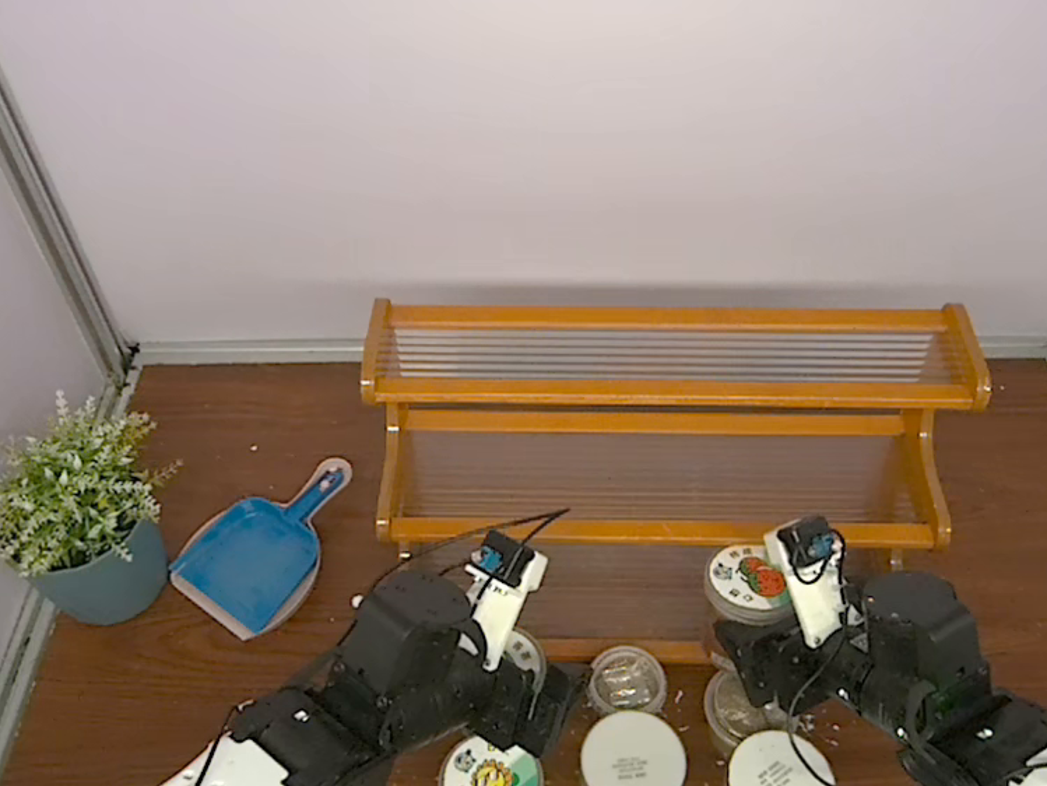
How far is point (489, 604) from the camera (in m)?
0.721
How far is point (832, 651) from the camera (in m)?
0.748
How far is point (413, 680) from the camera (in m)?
0.634
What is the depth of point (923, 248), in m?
1.131
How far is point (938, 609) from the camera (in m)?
0.647
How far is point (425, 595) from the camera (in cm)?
64.6
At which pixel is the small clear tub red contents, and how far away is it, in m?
(622, 677), 0.894 m
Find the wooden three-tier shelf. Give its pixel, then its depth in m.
(607, 434), 0.974 m
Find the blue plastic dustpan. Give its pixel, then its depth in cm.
(250, 562), 104.8 cm
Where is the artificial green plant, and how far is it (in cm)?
(70, 491), 89.0 cm
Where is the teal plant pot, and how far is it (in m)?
(119, 588), 0.915 m
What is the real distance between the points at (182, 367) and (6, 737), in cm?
48.1
